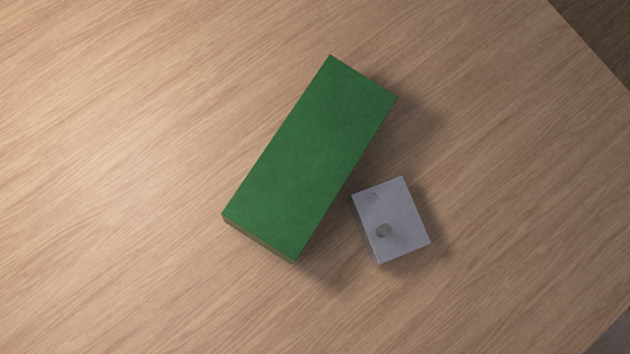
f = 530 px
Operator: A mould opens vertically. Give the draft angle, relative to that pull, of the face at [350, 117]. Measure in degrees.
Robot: 90°
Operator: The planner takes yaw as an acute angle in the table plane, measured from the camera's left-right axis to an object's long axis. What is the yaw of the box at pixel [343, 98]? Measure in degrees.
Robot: 58°
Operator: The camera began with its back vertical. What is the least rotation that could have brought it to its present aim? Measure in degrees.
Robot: 76°
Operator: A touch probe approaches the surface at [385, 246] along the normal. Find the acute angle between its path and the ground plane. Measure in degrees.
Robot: 90°
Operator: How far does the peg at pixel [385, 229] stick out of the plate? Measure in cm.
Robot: 2.3 cm
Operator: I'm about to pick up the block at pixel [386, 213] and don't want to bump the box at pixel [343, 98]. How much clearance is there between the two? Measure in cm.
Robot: 1.6 cm
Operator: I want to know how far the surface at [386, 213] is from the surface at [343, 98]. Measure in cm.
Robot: 15.2 cm
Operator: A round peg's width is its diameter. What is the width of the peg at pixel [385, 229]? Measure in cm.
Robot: 1.5 cm
